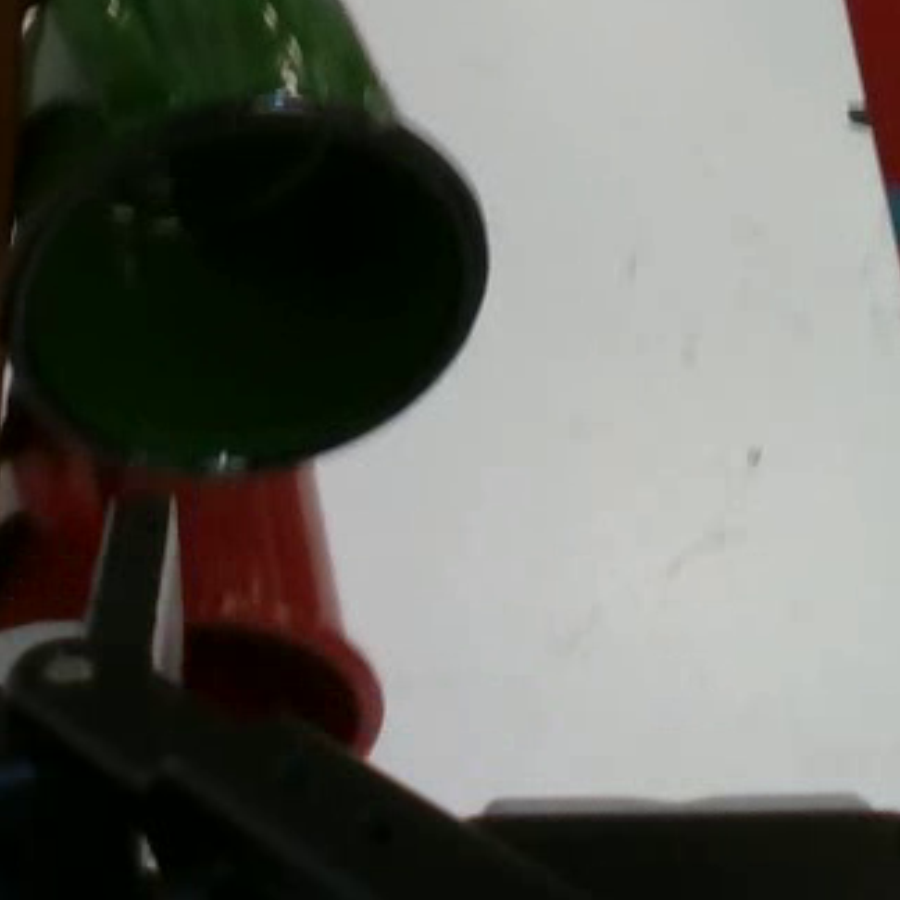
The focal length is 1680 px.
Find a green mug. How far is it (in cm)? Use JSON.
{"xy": [251, 259], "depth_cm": 37.1}
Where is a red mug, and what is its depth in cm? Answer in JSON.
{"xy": [251, 676], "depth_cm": 46.1}
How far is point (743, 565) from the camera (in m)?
0.563
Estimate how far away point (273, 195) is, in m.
0.378
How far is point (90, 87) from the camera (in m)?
0.286
